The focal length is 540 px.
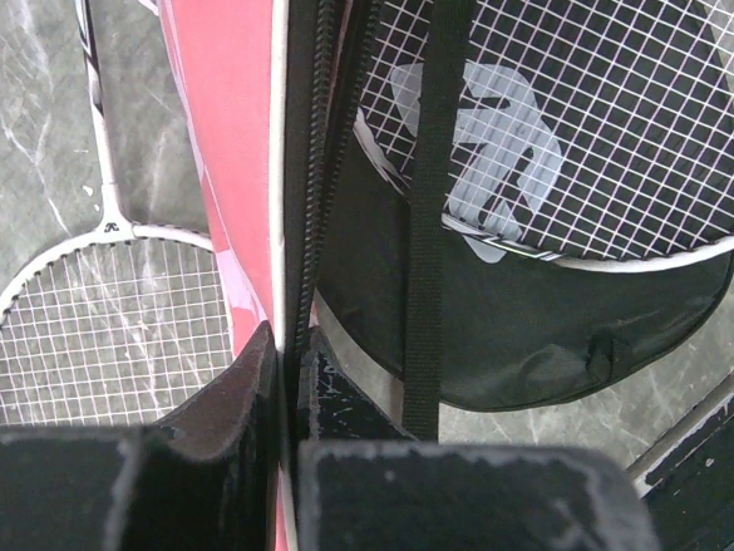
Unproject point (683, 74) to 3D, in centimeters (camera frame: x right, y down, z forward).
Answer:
(15.6, -10.0, 27.9)

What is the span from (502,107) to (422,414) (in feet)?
0.534

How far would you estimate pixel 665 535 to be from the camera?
0.308m

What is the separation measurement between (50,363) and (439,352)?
0.727 ft

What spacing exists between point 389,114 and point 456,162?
4.2 cm

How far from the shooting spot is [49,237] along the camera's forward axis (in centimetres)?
29.5

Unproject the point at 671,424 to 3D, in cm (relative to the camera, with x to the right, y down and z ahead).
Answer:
(16.2, 8.0, 30.4)

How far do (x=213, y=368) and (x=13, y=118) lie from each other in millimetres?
183

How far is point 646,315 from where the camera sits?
279 mm

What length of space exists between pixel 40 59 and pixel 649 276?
13.57 inches

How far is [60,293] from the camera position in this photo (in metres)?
0.296

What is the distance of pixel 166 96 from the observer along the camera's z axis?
0.288m

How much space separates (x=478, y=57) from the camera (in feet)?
0.930

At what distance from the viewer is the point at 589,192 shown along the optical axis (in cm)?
28.3

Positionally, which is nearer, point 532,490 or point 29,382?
point 532,490

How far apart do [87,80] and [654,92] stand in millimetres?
299

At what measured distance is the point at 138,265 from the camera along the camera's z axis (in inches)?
11.63

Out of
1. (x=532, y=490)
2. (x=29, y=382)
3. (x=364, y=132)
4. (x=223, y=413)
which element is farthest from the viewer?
(x=29, y=382)

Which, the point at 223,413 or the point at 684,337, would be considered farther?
the point at 684,337

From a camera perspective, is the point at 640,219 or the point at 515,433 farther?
the point at 515,433

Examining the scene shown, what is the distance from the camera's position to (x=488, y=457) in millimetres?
34

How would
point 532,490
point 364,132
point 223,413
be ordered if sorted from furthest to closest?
point 364,132
point 223,413
point 532,490

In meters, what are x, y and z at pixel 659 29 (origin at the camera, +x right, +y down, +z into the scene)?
(0.144, -0.122, 0.278)
